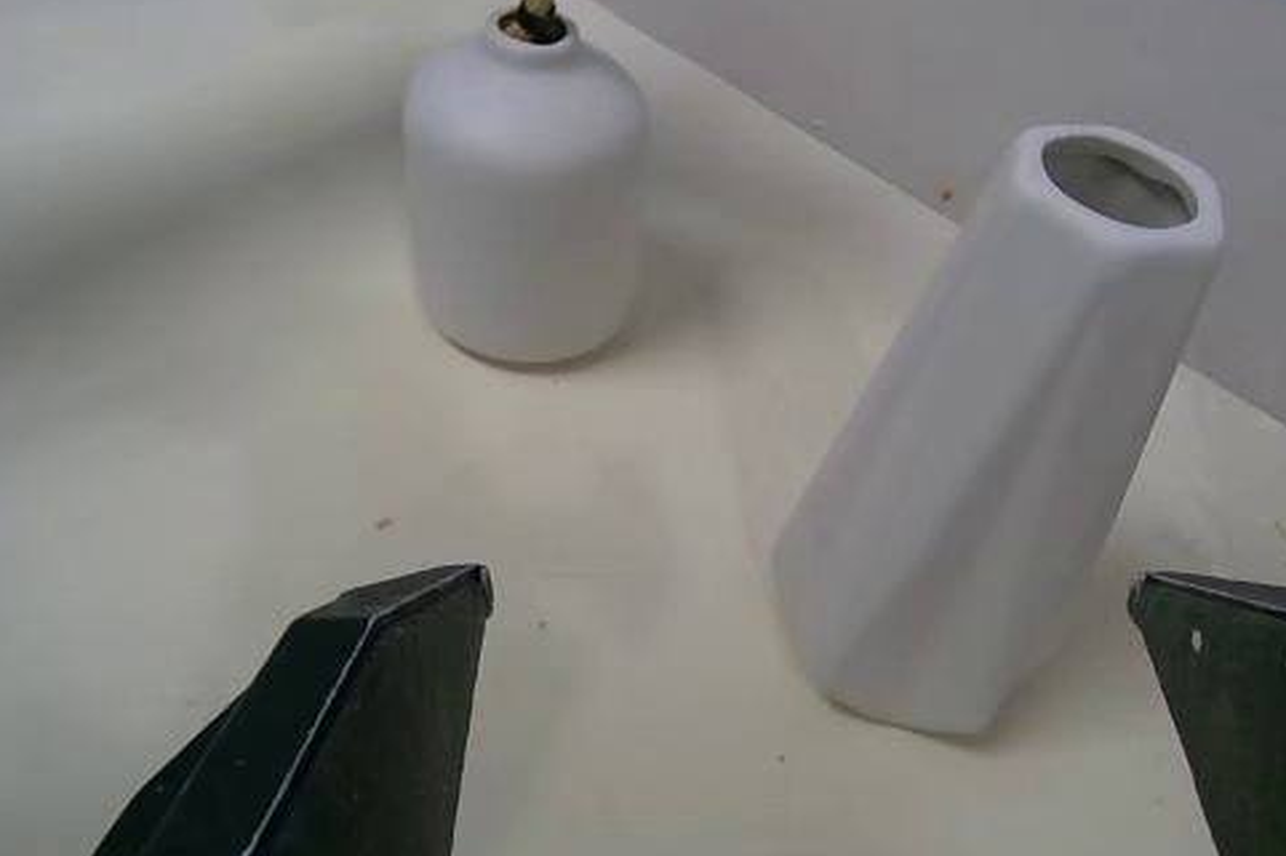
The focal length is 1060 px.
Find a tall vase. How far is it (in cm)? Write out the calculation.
Pixel: (935, 556)
Endpoints: (857, 711), (1144, 139)
Apparent size = √((1144 - 857)² + (711 - 139)²) = 640 px
True size ≈ 15.4 cm
Depth = focal length · true size / apparent size = 1060 · 15.4 / 640 = 25.5 cm
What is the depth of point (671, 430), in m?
0.338
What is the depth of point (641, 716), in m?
0.271
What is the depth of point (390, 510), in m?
0.297
